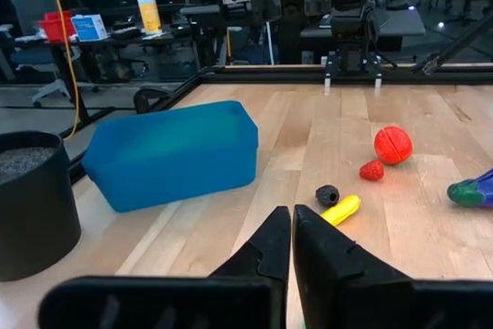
1. How far away along the pointing direction is the dark pot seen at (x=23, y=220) from the gripper fingertips (meters)? Digits only.
0.108
2. Homework: in the wrist camera image, how far above or below the gripper axis is the dark pot (meters)?
0.065 down
3. If you want to line up with the dark pot, is it a left or a right move?
left
